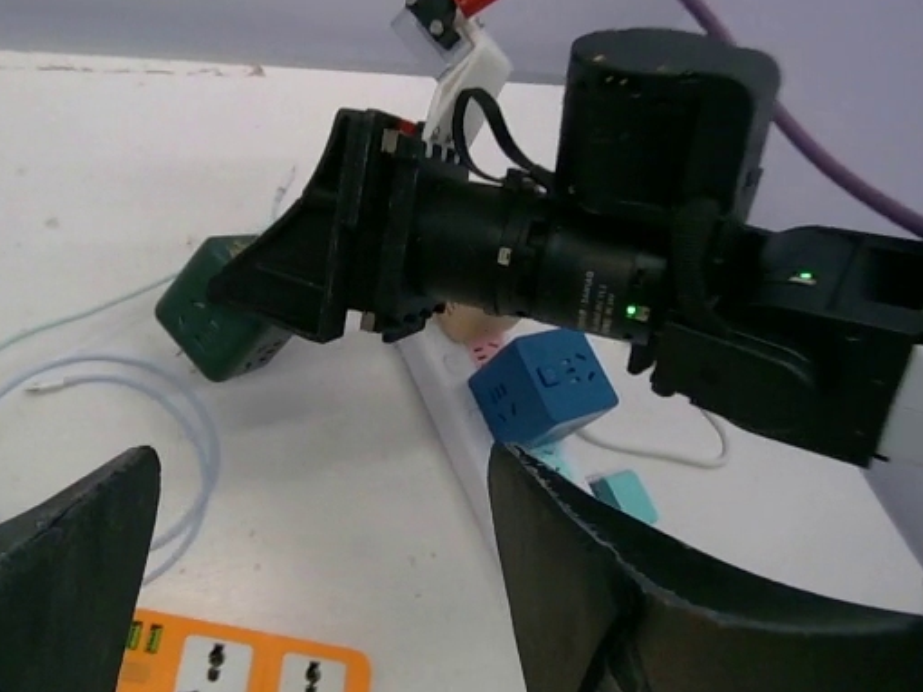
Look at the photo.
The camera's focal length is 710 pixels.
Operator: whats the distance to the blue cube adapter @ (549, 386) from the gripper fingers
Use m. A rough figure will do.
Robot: 0.30 meters.
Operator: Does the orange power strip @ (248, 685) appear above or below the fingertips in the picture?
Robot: Below.
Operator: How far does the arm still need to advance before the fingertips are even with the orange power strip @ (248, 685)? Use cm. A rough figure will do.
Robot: 2 centimeters.
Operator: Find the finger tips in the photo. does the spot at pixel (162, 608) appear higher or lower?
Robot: Lower.
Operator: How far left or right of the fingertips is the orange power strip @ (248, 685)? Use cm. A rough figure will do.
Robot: 5 centimeters left.
